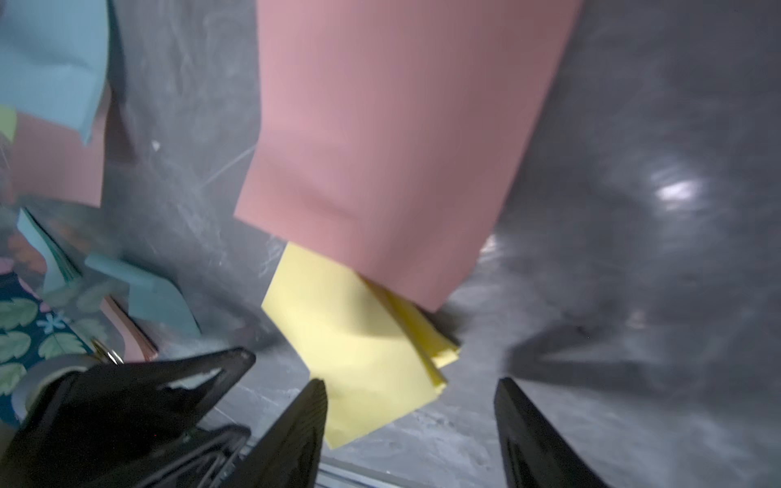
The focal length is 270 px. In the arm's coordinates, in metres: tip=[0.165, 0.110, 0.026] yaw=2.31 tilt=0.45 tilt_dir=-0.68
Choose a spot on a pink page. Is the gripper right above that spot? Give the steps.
Pink page: at (402, 88)
Where the gripper would land: (411, 379)
Error right in the image ≈ -0.010 m
Error up in the image ≈ 0.087 m
Image right, in the arm's axes = (cos(yaw), sin(yaw)) = (cos(2.31), sin(2.31)) = (-0.674, 0.739)
Image up, in the arm's axes = (-sin(yaw), cos(yaw)) = (-0.739, -0.674)
Move = error right · image right + error up · image up = -0.010 · (-0.674, 0.739) + 0.087 · (-0.739, -0.674) = (-0.058, -0.066) m
New position = tip + move = (0.165, 0.110) + (-0.058, -0.066) = (0.107, 0.044) m
Distance to move = √((-0.058)² + (-0.066)²) = 0.088 m
Lined up (within 0.02 m)? 0.088 ≥ 0.02, so no
